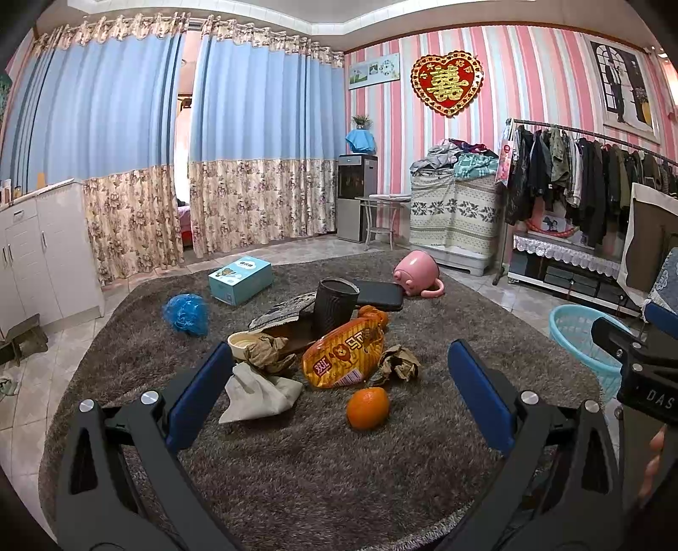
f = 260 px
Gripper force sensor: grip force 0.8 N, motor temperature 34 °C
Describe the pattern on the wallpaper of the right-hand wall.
Vertical stripes
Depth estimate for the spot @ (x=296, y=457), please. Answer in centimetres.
18 centimeters
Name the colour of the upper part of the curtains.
Light blue
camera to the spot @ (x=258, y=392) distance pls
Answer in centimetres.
23 centimeters
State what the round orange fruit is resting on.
The orange fruit is resting on the rug.
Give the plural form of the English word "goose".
Geese
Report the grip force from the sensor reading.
The grip force is 0.8 N.
